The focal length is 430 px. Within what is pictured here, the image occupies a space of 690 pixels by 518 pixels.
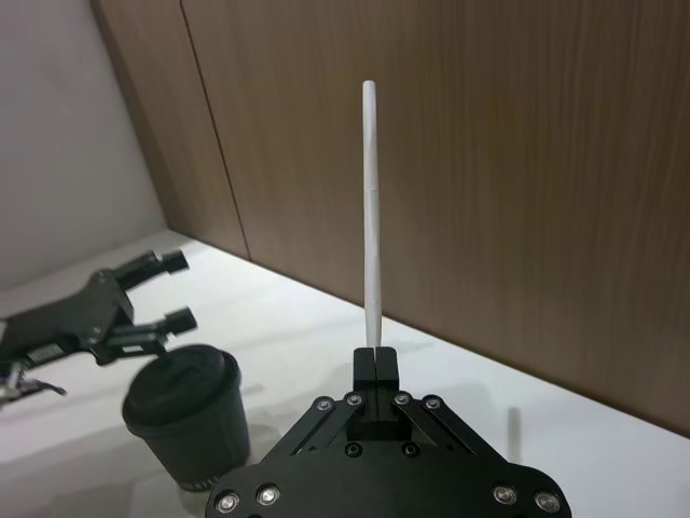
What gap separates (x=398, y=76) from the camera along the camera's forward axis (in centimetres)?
37.5

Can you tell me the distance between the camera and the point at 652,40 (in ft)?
0.792

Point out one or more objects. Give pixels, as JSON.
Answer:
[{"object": "straw", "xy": [373, 216]}]

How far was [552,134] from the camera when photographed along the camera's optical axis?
0.994 feet

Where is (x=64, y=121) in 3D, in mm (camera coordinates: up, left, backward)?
(262, 537, -797)

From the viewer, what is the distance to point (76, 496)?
0.363 meters

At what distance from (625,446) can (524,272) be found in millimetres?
153

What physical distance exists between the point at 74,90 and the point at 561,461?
3.138 ft

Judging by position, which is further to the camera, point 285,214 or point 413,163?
point 285,214

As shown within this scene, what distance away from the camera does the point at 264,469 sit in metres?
0.104

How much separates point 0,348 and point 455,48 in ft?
1.320

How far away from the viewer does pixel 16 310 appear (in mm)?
728

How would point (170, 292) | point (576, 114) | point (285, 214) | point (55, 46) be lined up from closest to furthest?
point (576, 114), point (285, 214), point (170, 292), point (55, 46)

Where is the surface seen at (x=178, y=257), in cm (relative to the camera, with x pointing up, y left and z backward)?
(0.2, 14.8, -37.2)

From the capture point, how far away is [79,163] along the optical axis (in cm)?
83.3

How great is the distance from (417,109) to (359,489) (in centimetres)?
34.0

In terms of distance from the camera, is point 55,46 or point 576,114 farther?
point 55,46

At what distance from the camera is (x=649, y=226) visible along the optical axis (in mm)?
283
